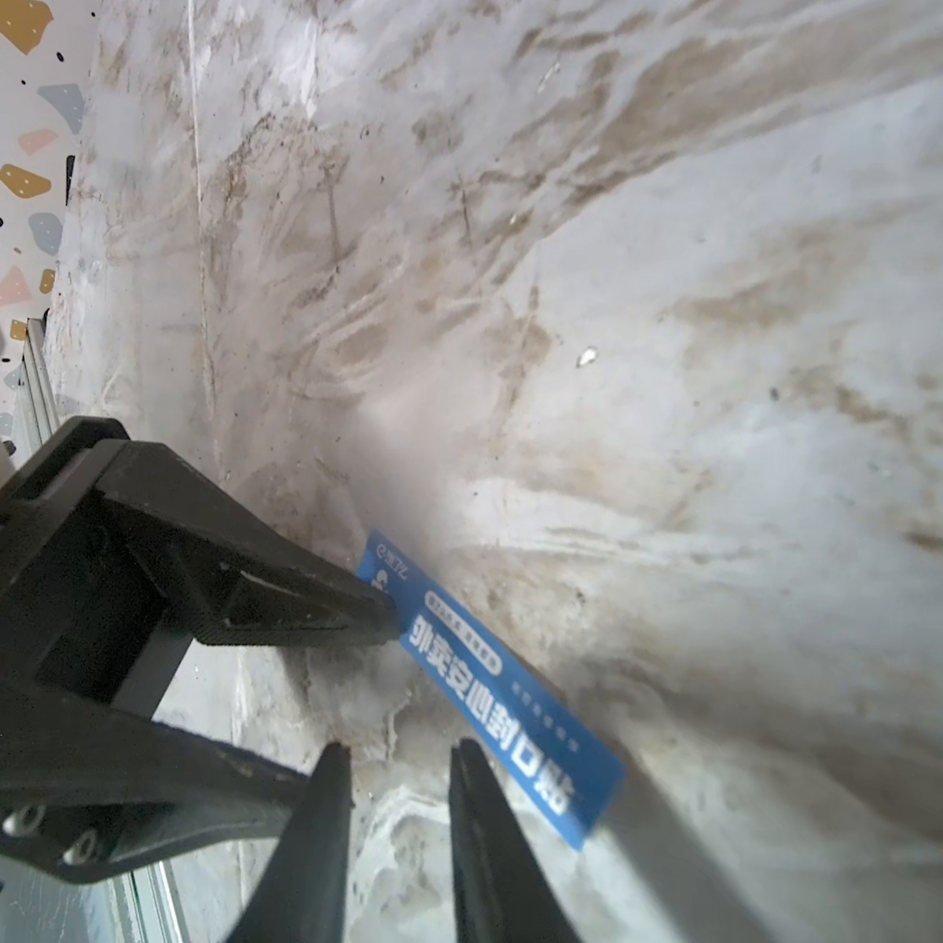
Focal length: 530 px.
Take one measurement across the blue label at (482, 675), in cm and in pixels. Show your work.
Actual size ≈ 7.8 cm
Edges: (367, 542), (602, 812)
Size in pixels = √((602 − 367)² + (812 − 542)²) = 358 px
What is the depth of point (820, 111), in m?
0.078
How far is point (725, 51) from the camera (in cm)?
8.8
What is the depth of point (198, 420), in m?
0.237
